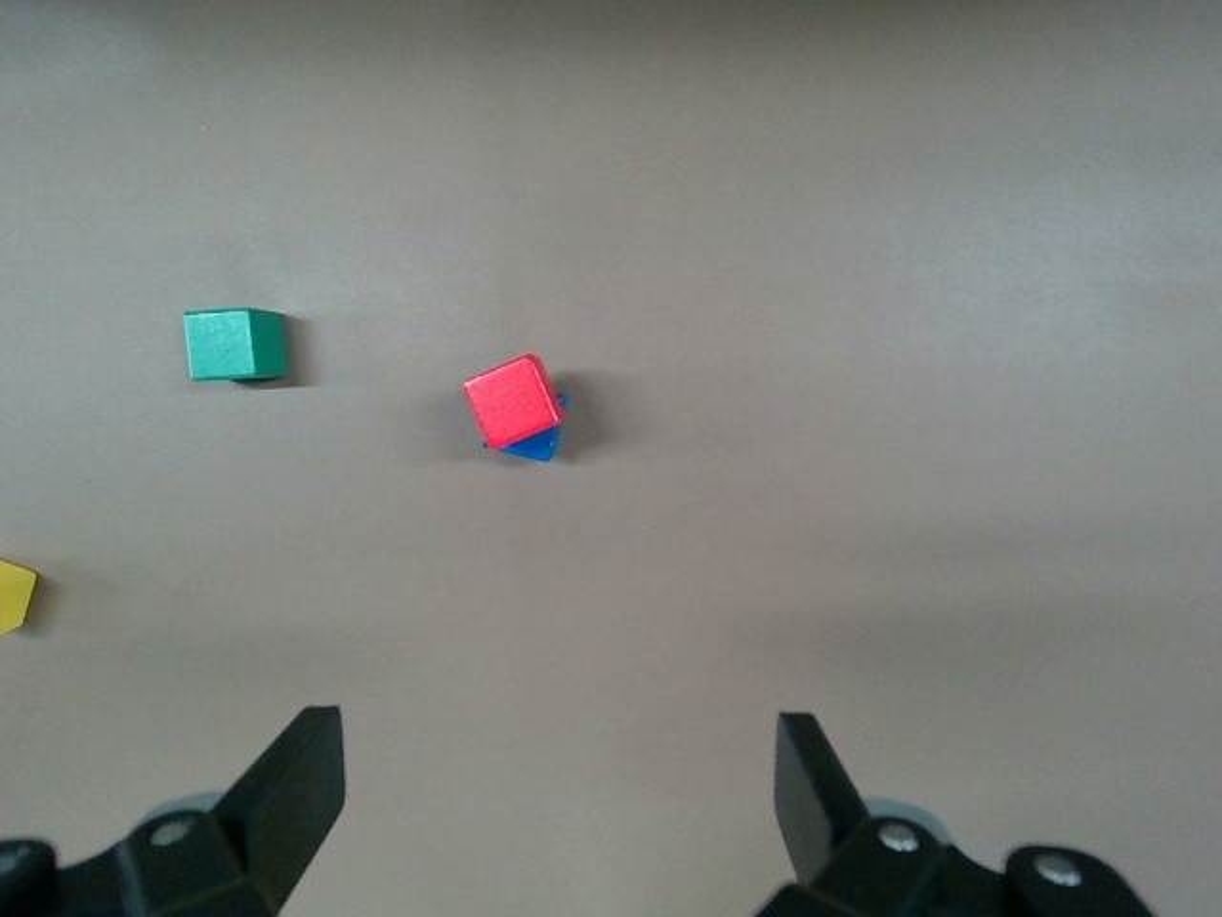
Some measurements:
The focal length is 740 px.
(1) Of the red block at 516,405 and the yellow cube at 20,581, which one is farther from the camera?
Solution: Farther: the yellow cube
